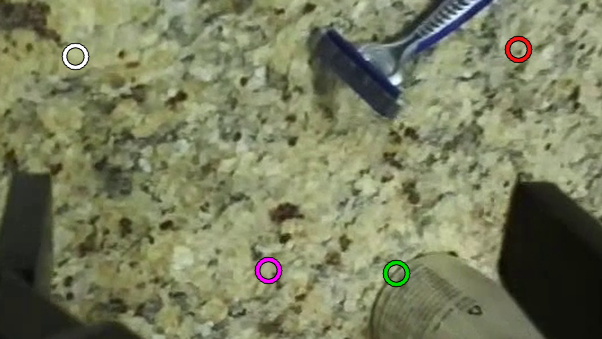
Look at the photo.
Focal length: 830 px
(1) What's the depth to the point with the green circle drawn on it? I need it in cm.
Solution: 38.5 cm
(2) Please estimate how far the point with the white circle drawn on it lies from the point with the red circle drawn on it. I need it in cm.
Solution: 19.7 cm
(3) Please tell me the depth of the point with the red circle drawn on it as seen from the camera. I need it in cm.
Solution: 37.4 cm
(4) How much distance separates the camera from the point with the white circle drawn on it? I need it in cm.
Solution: 26.6 cm
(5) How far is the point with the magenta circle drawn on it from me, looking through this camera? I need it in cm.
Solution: 34.7 cm
